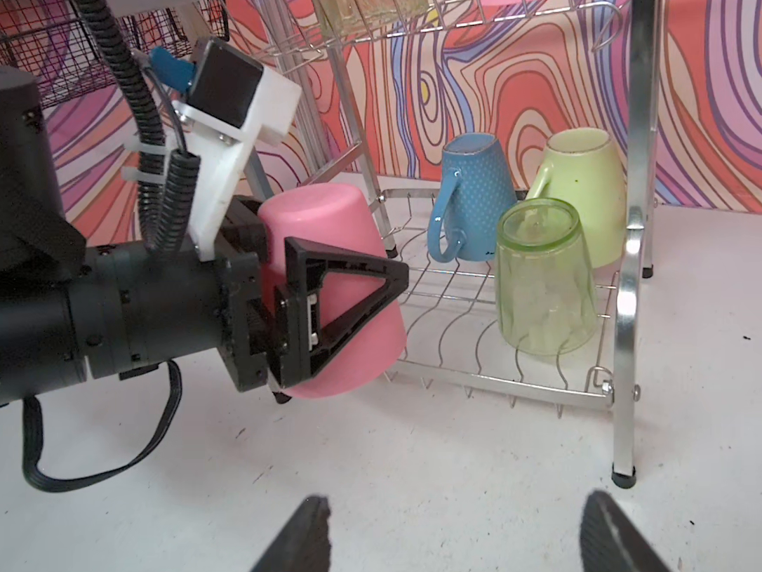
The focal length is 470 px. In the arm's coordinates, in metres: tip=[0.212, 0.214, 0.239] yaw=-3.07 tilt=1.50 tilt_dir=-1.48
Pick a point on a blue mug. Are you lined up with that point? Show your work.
Blue mug: at (476, 194)
Spot straight below the gripper: below the image
Gap right in the image ≈ 0.013 m
Gap up in the image ≈ 0.353 m
Image right, in the arm's axes = (cos(yaw), sin(yaw)) = (cos(-3.07), sin(-3.07)) = (-0.997, -0.072)
Image up, in the arm's axes = (-sin(yaw), cos(yaw)) = (0.072, -0.997)
Move = gap right · image right + gap up · image up = 0.013 · (-0.997, -0.072) + 0.353 · (0.072, -0.997) = (0.012, -0.353) m
Goal = tip + move = (0.212, 0.214) + (0.012, -0.353) = (0.224, -0.139) m
Length of the move = √(0.012² + (-0.353)²) = 0.353 m
Lined up (within 0.02 m)? 0.353 ≥ 0.02, so no
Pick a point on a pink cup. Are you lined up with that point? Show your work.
Pink cup: at (317, 211)
Spot straight below the gripper: below the image
Gap right in the image ≈ -0.070 m
Gap up in the image ≈ 0.171 m
Image right, in the arm's axes = (cos(yaw), sin(yaw)) = (cos(-3.07), sin(-3.07)) = (-0.997, -0.072)
Image up, in the arm's axes = (-sin(yaw), cos(yaw)) = (0.072, -0.997)
Move = gap right · image right + gap up · image up = -0.070 · (-0.997, -0.072) + 0.171 · (0.072, -0.997) = (0.082, -0.165) m
Goal = tip + move = (0.212, 0.214) + (0.082, -0.165) = (0.294, 0.049) m
Length of the move = √(0.082² + (-0.165)²) = 0.184 m
Lined up (within 0.02 m)? 0.184 ≥ 0.02, so no
